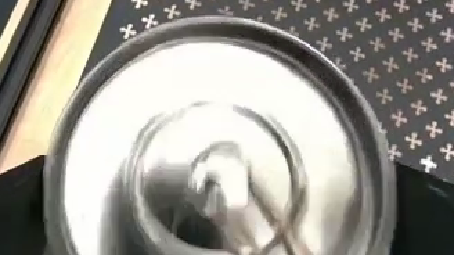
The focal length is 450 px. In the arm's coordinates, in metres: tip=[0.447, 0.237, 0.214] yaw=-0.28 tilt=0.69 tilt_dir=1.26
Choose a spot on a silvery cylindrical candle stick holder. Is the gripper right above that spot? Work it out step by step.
Silvery cylindrical candle stick holder: pixel (216, 171)
Going straight down, the gripper lands at: (211, 177)
Error right in the picture ≈ 0.000 m
Error up in the picture ≈ -0.001 m
Picture right, in the arm's axes = (cos(yaw), sin(yaw)) = (cos(-0.28), sin(-0.28)) = (0.961, -0.276)
Picture up, in the arm's axes = (-sin(yaw), cos(yaw)) = (0.276, 0.961)
Move = error right * picture right + error up * picture up = 0.000 * (0.961, -0.276) + (-0.001) * (0.276, 0.961) = (0.000, -0.001) m
New position = tip + move = (0.447, 0.237) + (0.000, -0.001) = (0.447, 0.236) m
Distance to move = sqrt(0.000^2 + (-0.001)^2) = 0.001 m
Lined up (within 0.02 m)? 0.001 < 0.02, so yes
